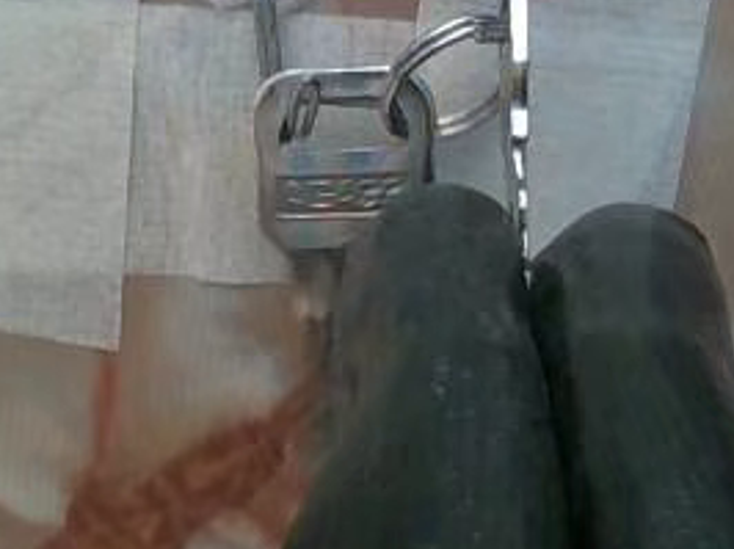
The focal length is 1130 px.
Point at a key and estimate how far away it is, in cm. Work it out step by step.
Position in the image: (329, 183)
Endpoints: (261, 162), (432, 156)
Size in the image = √((432 - 261)² + (162 - 156)²) = 171 px
True size ≈ 1.9 cm
Depth = focal length × true size / size in the image = 1130 × 1.9 / 171 = 12.6 cm
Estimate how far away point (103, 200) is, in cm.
12.6
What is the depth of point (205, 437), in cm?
13.9
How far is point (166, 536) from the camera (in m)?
0.145
